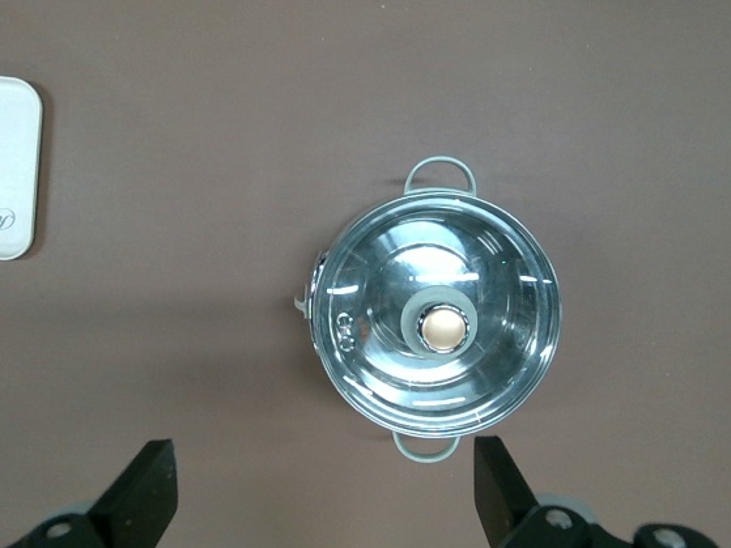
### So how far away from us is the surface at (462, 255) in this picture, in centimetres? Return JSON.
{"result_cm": 57.1}

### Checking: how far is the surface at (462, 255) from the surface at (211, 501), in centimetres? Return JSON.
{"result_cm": 43.7}

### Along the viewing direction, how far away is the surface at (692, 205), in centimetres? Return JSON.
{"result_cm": 60.5}

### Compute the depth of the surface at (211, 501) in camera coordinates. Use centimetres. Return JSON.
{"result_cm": 63.8}

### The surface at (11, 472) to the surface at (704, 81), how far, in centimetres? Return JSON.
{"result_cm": 97.9}

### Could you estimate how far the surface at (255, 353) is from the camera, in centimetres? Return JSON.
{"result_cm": 62.3}

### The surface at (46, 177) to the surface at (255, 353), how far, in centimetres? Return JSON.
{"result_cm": 33.6}

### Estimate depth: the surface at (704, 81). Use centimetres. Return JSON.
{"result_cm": 59.3}

